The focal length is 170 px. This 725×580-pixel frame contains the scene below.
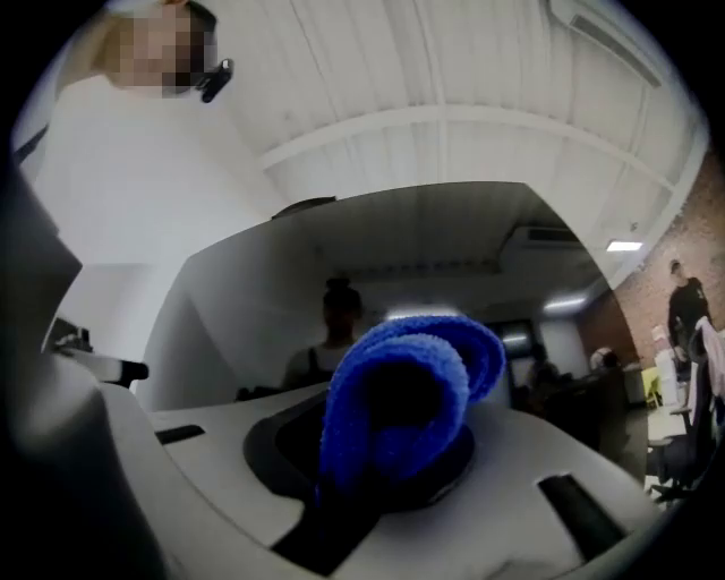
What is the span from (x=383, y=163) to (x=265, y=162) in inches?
42.62

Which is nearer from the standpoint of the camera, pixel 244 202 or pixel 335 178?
pixel 244 202

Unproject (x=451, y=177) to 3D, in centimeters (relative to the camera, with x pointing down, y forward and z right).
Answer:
(-106.5, 131.5, 81.0)

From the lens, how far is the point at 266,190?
1.23 metres

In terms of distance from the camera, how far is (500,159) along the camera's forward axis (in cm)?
107.5

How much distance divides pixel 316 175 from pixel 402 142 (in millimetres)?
815

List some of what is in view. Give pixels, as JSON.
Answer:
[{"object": "cloth", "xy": [398, 390]}]

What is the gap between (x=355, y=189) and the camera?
4.967ft

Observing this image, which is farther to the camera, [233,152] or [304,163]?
[304,163]

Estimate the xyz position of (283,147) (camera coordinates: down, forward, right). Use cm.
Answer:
(-124.3, 113.8, -69.2)

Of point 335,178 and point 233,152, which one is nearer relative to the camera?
point 233,152

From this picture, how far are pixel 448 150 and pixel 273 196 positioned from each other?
1.58m

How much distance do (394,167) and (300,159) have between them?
841mm

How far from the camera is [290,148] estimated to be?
1.15 m

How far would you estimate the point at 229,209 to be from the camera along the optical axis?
889 millimetres

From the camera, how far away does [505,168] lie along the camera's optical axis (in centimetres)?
112.5

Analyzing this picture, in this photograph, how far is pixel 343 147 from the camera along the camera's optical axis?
3.875 feet

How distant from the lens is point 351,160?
1273 millimetres
